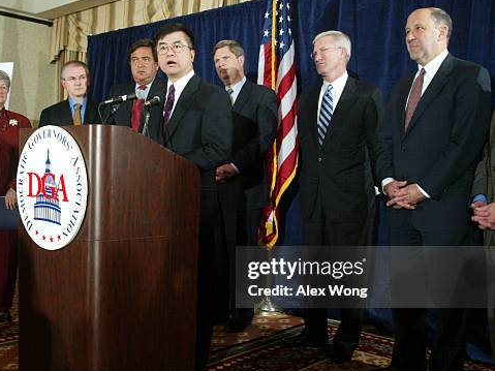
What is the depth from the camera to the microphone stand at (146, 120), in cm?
197.5
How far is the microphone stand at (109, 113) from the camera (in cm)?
194.5
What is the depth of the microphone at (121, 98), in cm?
188.5
